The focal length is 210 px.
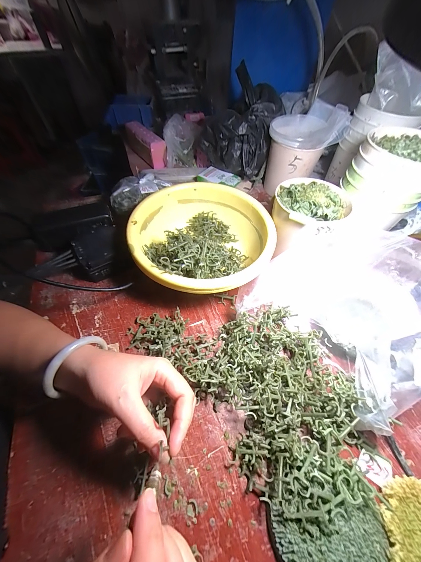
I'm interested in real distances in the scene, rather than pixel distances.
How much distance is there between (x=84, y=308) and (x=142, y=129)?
57.7cm

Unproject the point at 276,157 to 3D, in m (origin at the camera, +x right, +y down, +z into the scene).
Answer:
(0.146, -0.275, 0.468)

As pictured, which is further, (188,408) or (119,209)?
(119,209)

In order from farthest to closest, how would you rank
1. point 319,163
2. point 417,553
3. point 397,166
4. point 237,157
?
point 319,163, point 237,157, point 397,166, point 417,553

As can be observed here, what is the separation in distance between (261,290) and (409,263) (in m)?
0.194

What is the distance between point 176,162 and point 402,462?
76.2 cm

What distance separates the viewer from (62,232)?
0.380 meters

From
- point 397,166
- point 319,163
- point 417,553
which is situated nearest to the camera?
point 417,553

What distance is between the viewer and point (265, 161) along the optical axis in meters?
0.512

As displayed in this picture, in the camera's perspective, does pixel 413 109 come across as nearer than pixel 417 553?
No

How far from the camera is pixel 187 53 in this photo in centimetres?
65.5

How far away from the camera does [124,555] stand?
11.5 cm

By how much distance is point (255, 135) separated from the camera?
48.0 cm

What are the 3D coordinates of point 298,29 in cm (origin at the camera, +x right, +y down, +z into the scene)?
(19.2, -54.9, 45.9)

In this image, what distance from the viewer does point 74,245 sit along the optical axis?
1.148 ft

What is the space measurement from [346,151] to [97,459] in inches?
25.07

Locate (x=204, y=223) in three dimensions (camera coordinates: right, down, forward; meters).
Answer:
(-0.011, -0.112, 0.409)

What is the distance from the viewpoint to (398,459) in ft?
0.776

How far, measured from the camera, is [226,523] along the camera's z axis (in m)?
0.208

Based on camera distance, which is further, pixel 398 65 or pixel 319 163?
pixel 319 163

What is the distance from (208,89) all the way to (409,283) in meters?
0.820

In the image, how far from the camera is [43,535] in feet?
0.662

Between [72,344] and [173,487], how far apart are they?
18.5 cm
